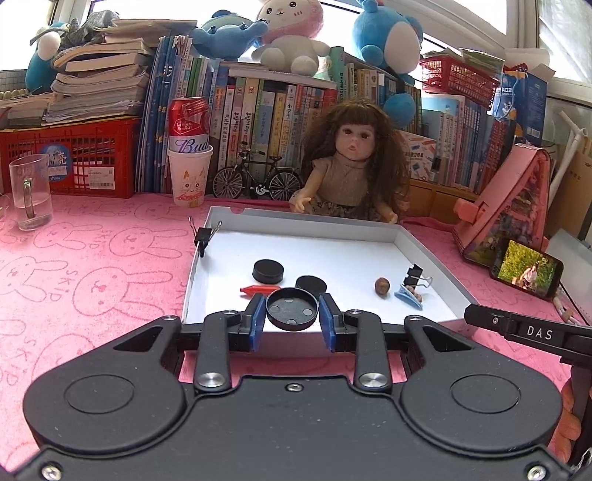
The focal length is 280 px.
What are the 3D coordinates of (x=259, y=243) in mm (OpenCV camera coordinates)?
(-47, 14, 369)

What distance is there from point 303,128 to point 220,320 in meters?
0.480

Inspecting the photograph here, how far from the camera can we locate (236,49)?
444mm

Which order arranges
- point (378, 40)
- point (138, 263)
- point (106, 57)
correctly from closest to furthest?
point (138, 263)
point (106, 57)
point (378, 40)

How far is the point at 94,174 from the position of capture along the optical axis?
1.346ft

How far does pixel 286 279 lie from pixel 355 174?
23.9 cm

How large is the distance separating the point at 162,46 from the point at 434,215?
2.184 feet

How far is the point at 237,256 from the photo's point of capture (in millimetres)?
328

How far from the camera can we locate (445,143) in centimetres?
54.3

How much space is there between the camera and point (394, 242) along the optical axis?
0.442 m

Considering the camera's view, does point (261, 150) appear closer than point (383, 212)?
No

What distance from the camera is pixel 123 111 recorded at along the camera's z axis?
0.364 meters

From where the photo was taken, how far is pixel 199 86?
0.431m

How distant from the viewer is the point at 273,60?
468 millimetres

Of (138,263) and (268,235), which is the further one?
(268,235)

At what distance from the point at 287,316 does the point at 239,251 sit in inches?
7.82

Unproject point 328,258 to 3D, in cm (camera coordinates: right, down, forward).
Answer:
(4.5, 3.4, 36.5)

